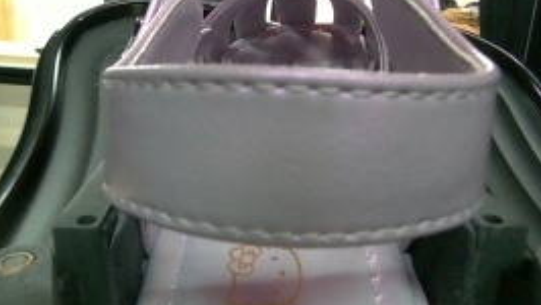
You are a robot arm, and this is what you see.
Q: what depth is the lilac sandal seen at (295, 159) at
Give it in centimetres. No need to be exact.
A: 5 centimetres
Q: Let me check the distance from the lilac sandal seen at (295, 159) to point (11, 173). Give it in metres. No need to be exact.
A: 0.15 metres
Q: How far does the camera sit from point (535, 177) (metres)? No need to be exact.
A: 0.22 metres
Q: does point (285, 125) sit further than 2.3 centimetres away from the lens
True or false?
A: true
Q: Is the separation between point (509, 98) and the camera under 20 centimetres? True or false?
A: false
